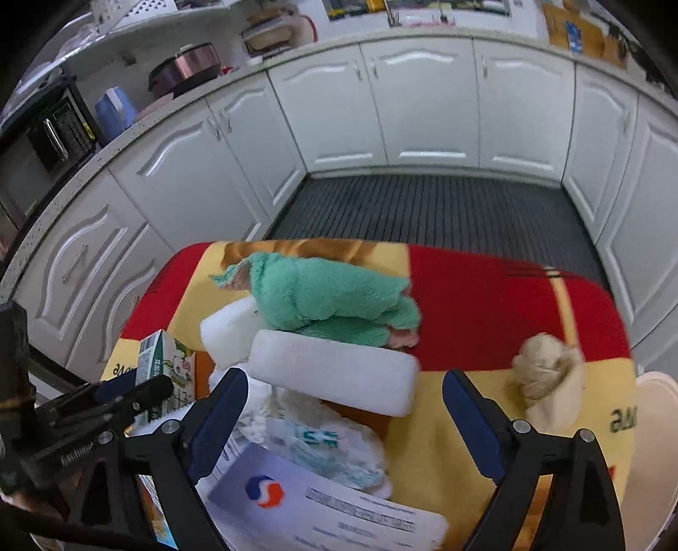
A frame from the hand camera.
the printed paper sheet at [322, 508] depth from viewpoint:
93 millimeters
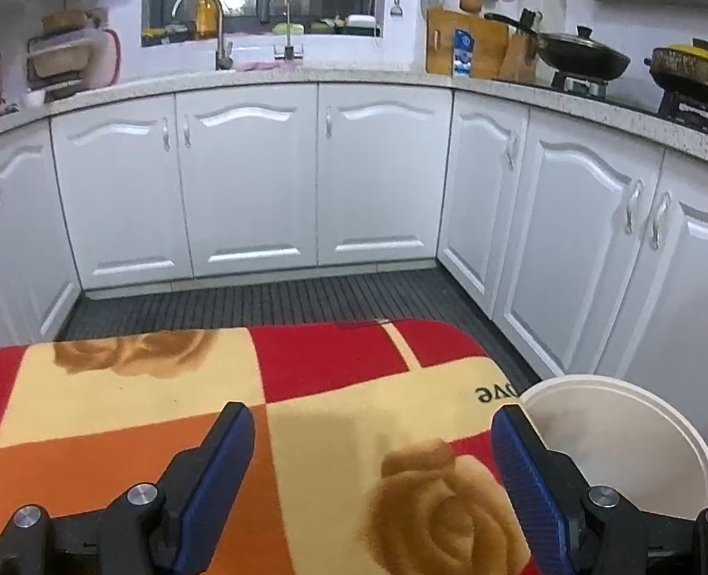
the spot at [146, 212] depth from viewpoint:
1314 millimeters
